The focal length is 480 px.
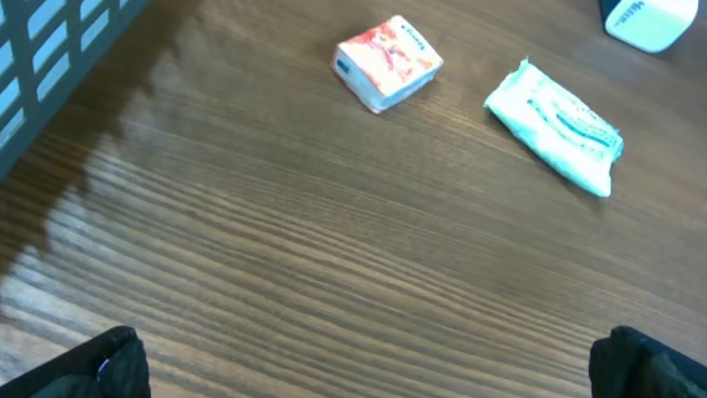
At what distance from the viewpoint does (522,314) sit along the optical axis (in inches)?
12.72

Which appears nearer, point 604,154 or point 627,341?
point 627,341

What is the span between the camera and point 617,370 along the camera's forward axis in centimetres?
8.9

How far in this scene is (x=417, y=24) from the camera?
419mm

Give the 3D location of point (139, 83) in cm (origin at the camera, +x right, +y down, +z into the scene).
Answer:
(-13.4, -7.3, 30.5)

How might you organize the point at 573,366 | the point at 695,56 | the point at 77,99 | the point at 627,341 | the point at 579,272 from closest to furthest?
the point at 627,341 → the point at 77,99 → the point at 573,366 → the point at 579,272 → the point at 695,56

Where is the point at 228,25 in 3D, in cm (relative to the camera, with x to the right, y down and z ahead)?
(-9.1, -12.6, 34.9)

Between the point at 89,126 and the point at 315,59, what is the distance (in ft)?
0.527

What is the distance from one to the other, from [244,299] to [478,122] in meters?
0.235

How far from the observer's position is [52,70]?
23.2 cm

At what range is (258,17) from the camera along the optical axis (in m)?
0.362

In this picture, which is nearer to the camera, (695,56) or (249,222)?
(249,222)

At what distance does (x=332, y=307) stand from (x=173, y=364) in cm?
8.8

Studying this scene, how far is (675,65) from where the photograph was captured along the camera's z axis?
54.5 cm

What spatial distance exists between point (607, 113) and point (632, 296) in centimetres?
18.9

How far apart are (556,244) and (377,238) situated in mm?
148

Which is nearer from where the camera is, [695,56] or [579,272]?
[579,272]

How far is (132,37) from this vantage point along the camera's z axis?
31.8cm

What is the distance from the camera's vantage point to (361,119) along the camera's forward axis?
351 mm

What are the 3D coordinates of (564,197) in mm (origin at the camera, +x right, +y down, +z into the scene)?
(173, -1, 385)

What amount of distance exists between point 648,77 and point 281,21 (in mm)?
411

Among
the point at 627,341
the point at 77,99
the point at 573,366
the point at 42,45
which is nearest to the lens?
the point at 627,341

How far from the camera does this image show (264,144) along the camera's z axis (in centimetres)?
31.5
